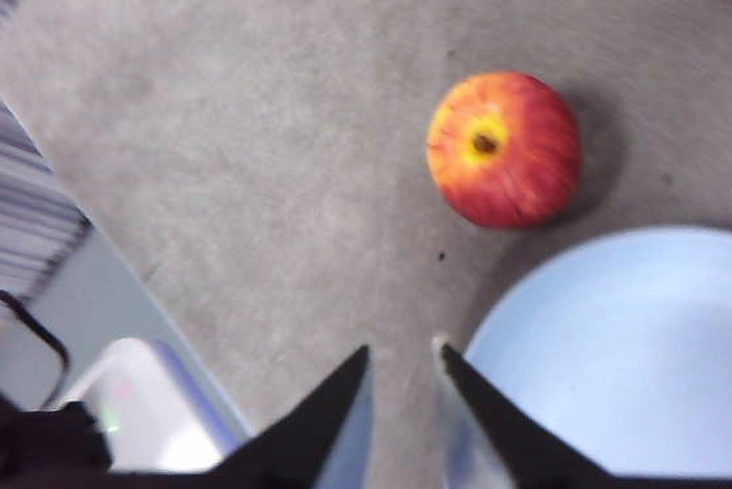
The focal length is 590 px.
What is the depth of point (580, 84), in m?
0.314
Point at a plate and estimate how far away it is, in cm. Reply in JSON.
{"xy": [658, 352], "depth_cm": 27.2}
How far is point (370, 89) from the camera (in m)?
0.367
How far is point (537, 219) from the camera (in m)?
0.270
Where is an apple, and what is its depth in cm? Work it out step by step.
Pixel: (506, 150)
Endpoints: (504, 72), (504, 228)
Apparent size = 228 - 72 = 156 px
Real size ≈ 7.1 cm
Depth = focal length × real size / apparent size = 590 × 7.1 / 156 = 26.9 cm
